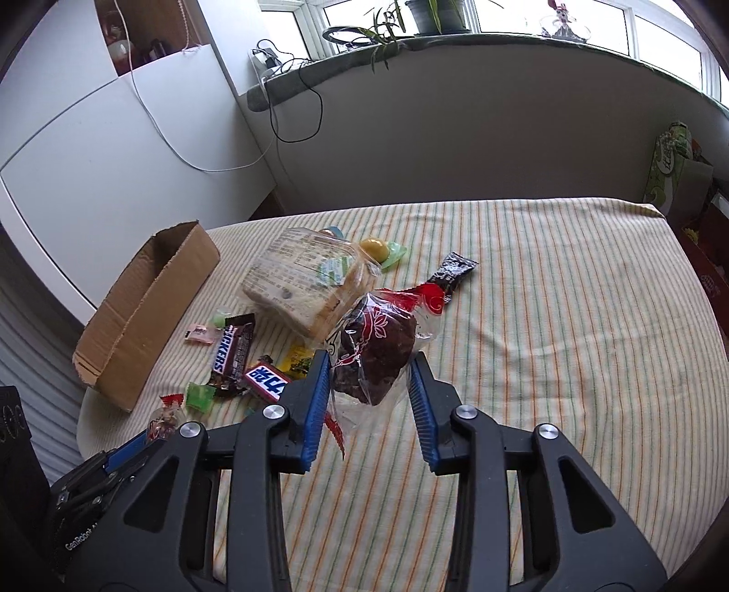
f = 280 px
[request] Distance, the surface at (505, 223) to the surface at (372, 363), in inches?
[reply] Close to 8.5 inches.
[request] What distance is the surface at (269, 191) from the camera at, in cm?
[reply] The surface at (269, 191) sits about 77.1 centimeters away.
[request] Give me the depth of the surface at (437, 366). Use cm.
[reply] Roughly 18.1 centimeters from the viewpoint.
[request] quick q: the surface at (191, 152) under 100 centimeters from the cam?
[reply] Yes
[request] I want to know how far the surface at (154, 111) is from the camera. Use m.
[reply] Looks like 0.373 meters.
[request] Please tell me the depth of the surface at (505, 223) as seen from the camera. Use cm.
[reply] It's roughly 24.8 centimeters from the lens.
